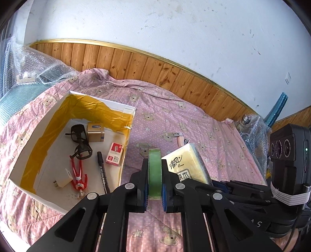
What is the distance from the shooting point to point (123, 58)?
56.6 centimetres

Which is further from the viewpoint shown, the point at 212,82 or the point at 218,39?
the point at 212,82

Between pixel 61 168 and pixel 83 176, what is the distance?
0.229 ft

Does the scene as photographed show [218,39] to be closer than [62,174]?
No

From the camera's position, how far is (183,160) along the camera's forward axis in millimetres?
144

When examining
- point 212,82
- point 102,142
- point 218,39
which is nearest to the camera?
point 102,142

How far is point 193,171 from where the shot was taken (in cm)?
13.5

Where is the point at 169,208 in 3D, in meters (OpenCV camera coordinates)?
(0.009, 0.053, 0.065)

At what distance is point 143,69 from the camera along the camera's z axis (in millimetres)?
613

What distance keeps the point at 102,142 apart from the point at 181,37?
60.6 cm

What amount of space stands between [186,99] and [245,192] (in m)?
0.673

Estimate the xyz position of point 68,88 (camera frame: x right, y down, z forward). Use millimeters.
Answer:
(-397, -179, 440)

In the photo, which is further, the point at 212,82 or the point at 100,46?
the point at 212,82

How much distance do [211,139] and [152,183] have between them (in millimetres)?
607

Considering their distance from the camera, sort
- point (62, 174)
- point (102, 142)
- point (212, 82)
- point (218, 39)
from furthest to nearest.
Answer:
point (212, 82) → point (218, 39) → point (102, 142) → point (62, 174)

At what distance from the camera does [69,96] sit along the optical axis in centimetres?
29.8

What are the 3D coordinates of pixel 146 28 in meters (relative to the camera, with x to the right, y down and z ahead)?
(-0.042, -0.488, 0.467)

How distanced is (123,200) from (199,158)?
0.354ft

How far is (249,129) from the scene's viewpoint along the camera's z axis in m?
0.788

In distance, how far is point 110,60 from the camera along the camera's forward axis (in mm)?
570

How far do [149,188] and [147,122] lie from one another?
43.6 cm

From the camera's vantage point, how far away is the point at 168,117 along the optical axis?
596 millimetres

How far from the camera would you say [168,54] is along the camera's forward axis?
0.563m
